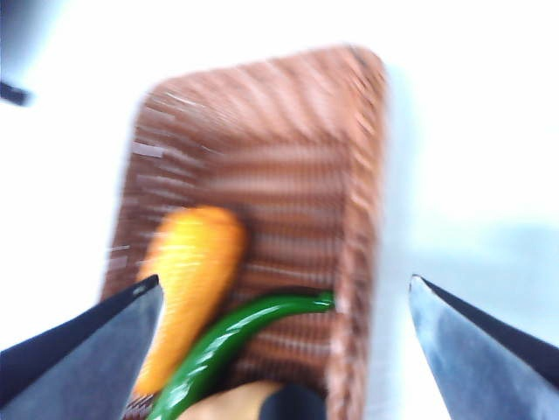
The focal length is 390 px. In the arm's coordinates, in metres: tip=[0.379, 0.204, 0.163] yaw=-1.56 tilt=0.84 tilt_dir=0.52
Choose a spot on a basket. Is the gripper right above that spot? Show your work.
Basket: pixel (272, 140)
Going straight down, the gripper lands at: (395, 326)
Error right in the image ≈ -0.070 m
Error up in the image ≈ 0.129 m
Image right, in the arm's axes = (cos(yaw), sin(yaw)) = (cos(-1.56), sin(-1.56)) = (0.011, -1.000)
Image up, in the arm's axes = (-sin(yaw), cos(yaw)) = (1.000, 0.011)
Move = error right × image right + error up × image up = -0.070 × (0.011, -1.000) + 0.129 × (1.000, 0.011) = (0.128, 0.071) m
Target = tip + move = (0.379, 0.204) + (0.128, 0.071) = (0.507, 0.275) m
Length of the move = √(0.128² + 0.071²) = 0.146 m
Lined up (within 0.02 m)? 0.146 ≥ 0.02, so no
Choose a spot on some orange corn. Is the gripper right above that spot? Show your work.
Orange corn: pixel (196, 247)
Going straight down, the gripper lands at: (395, 326)
Error right in the image ≈ -0.103 m
Error up in the image ≈ 0.045 m
Image right, in the arm's axes = (cos(yaw), sin(yaw)) = (cos(-1.56), sin(-1.56)) = (0.011, -1.000)
Image up, in the arm's axes = (-sin(yaw), cos(yaw)) = (1.000, 0.011)
Move = error right × image right + error up × image up = -0.103 × (0.011, -1.000) + 0.045 × (1.000, 0.011) = (0.044, 0.103) m
Target = tip + move = (0.379, 0.204) + (0.044, 0.103) = (0.423, 0.307) m
Length of the move = √(0.044² + 0.103²) = 0.112 m
Lined up (within 0.02 m)? 0.112 ≥ 0.02, so no
